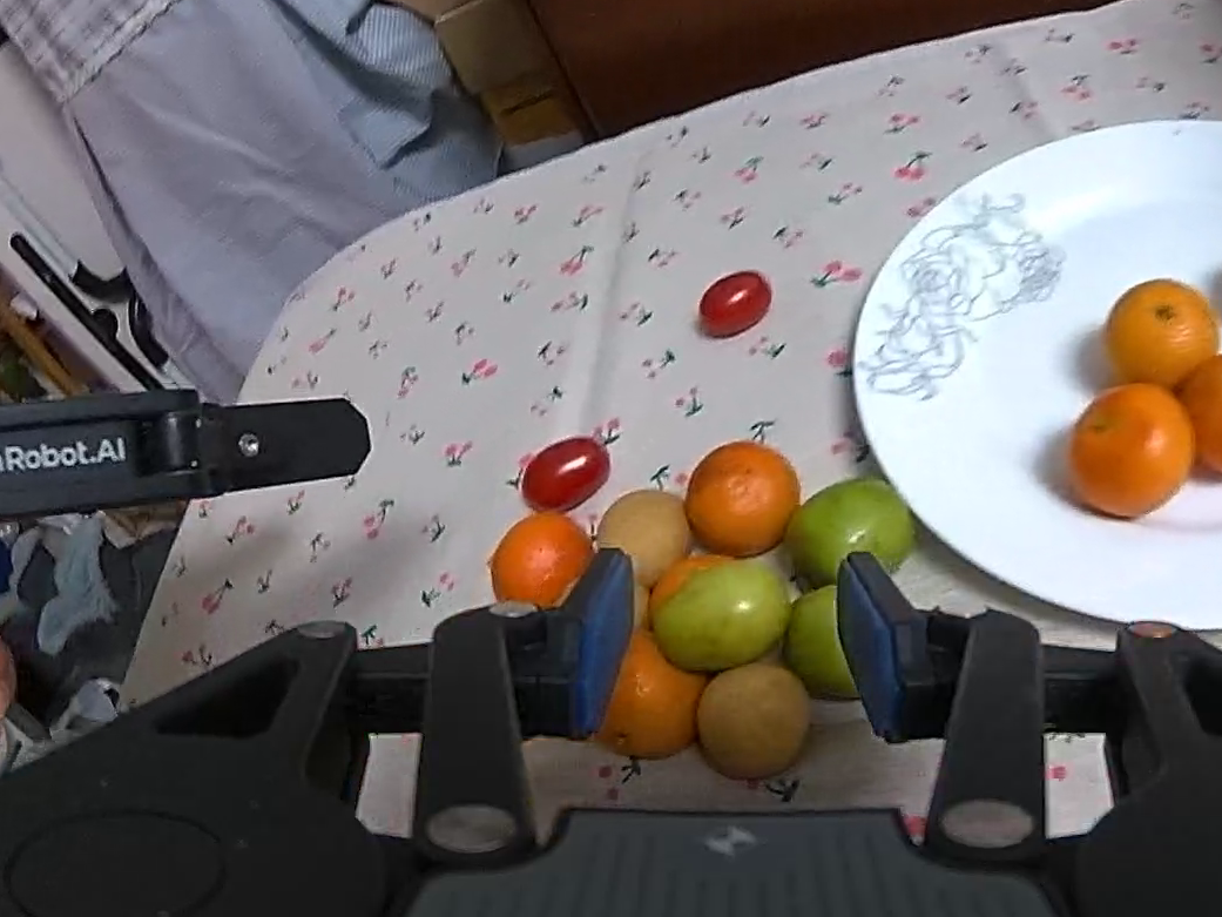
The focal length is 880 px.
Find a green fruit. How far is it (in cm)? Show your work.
Location: (729, 612)
Opposite edges: (657, 639), (789, 595)
Size in pixels = √((789 − 657)² + (639 − 595)²) = 139 px
Physical size ≈ 3.3 cm
Distance from the camera = focal length × physical size / size in pixels = 880 × 3.3 / 139 = 20.9 cm
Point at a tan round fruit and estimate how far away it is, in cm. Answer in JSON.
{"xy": [755, 713], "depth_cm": 19.0}
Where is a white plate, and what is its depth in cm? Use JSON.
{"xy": [977, 363], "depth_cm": 26.0}
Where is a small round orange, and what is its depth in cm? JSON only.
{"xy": [1134, 443], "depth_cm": 19.2}
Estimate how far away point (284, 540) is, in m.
0.327
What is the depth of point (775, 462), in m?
0.241
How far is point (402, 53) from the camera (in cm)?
62.7
